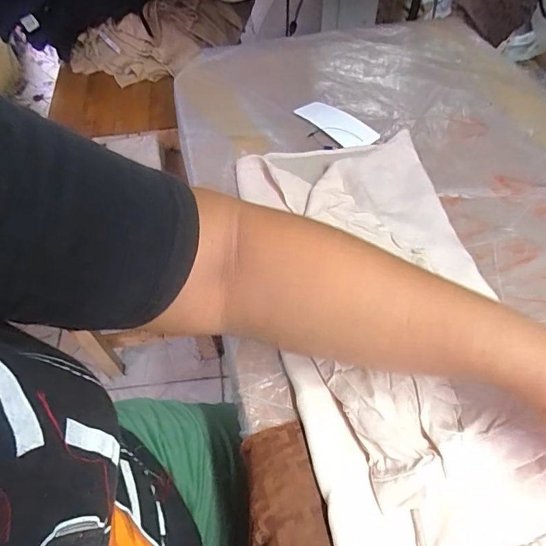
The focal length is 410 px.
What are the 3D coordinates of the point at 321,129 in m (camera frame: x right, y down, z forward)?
(0.062, -0.180, 0.529)

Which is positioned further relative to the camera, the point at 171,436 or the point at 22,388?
the point at 171,436

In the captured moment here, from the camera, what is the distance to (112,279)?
18.5 cm

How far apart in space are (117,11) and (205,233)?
0.931 m

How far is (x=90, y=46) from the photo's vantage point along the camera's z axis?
988 mm

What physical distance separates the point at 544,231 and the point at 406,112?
23.5 cm

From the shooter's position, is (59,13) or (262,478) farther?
(59,13)

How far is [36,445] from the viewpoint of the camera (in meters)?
0.160

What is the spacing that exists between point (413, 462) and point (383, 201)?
0.922 ft

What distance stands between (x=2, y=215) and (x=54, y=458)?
9.9 cm

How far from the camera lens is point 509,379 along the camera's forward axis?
8.20 inches

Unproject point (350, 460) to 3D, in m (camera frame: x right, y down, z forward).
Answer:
(0.056, 0.137, 0.289)

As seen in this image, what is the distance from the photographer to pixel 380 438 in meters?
0.273

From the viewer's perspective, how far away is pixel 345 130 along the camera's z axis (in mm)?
527

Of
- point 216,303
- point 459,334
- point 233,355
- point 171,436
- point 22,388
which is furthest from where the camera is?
point 171,436

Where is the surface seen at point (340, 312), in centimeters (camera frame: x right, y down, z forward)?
(3.8, 2.3, 23.0)

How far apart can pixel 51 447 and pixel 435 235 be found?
379 millimetres

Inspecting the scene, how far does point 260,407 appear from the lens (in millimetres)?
316

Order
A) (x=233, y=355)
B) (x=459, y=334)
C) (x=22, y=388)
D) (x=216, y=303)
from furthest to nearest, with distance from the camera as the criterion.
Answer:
(x=233, y=355), (x=216, y=303), (x=459, y=334), (x=22, y=388)

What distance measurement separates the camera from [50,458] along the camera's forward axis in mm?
163

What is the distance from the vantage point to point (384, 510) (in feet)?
0.872

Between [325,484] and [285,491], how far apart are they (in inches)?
1.13

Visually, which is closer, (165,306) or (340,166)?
(165,306)
